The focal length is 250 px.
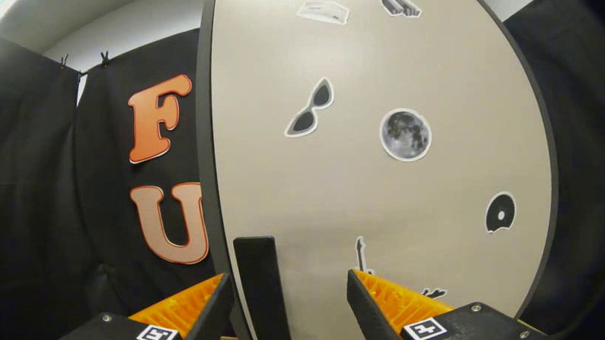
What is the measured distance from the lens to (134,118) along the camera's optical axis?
71.8 cm

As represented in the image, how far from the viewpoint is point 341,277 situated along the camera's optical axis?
18.4 cm

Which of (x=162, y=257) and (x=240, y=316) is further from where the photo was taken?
(x=162, y=257)

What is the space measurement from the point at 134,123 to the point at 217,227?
0.805m

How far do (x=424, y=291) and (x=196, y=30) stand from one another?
3.826ft

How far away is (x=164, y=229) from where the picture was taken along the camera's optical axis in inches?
27.07

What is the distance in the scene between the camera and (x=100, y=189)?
2.266 feet

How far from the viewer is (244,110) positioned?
0.195m

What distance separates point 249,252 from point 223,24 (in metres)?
0.253

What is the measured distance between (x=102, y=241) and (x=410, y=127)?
3.529 ft

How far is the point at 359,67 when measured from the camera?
0.626 feet

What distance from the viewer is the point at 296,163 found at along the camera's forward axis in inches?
7.49

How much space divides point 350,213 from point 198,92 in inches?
7.25

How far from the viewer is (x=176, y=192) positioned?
686mm

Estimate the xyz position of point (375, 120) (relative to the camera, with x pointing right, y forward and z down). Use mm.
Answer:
(61, 188, -46)

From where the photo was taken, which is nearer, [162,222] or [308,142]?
[308,142]

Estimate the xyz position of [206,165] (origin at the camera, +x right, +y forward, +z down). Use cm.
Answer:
(-8.4, 19.5, -0.5)

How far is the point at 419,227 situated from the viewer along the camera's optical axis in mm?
181

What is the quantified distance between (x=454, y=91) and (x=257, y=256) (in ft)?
0.780

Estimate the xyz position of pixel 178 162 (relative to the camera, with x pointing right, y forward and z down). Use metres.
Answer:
(-0.404, 0.701, -0.025)

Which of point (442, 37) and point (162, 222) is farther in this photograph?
point (162, 222)
